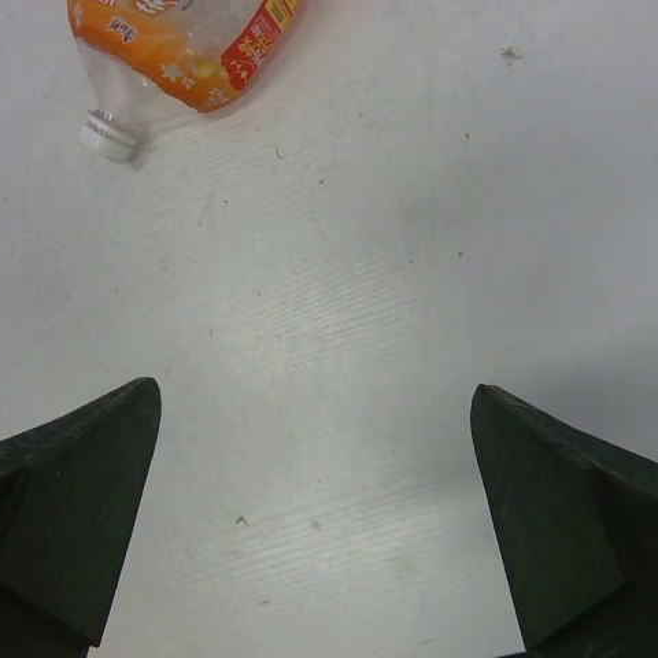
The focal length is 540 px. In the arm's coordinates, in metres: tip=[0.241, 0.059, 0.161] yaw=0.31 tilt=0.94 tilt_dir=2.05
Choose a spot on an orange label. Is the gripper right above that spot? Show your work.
Orange label: at (144, 33)
Spot straight below the gripper: (383, 375)
Offset right in the image ≈ -0.119 m
Offset up in the image ≈ 0.182 m
Image right, in the arm's axes = (cos(yaw), sin(yaw)) = (cos(0.31), sin(0.31)) = (0.952, 0.305)
Image up, in the arm's axes = (-sin(yaw), cos(yaw)) = (-0.305, 0.952)
Move = offset right * image right + offset up * image up = -0.119 * (0.952, 0.305) + 0.182 * (-0.305, 0.952) = (-0.169, 0.137) m
Target = tip + move = (0.241, 0.059) + (-0.169, 0.137) = (0.072, 0.196) m
Distance to move = sqrt((-0.169)^2 + 0.137^2) = 0.218 m
Lined up (within 0.02 m)? 0.218 >= 0.02, so no
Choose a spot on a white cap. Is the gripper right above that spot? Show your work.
White cap: at (104, 137)
Spot straight below the gripper: (383, 375)
Offset right in the image ≈ -0.161 m
Offset up in the image ≈ 0.140 m
Image right, in the arm's axes = (cos(yaw), sin(yaw)) = (cos(0.31), sin(0.31)) = (0.952, 0.305)
Image up, in the arm's axes = (-sin(yaw), cos(yaw)) = (-0.305, 0.952)
Move = offset right * image right + offset up * image up = -0.161 * (0.952, 0.305) + 0.140 * (-0.305, 0.952) = (-0.196, 0.084) m
Target = tip + move = (0.241, 0.059) + (-0.196, 0.084) = (0.045, 0.143) m
Distance to move = sqrt((-0.196)^2 + 0.084^2) = 0.213 m
Lined up (within 0.02 m)? 0.213 >= 0.02, so no
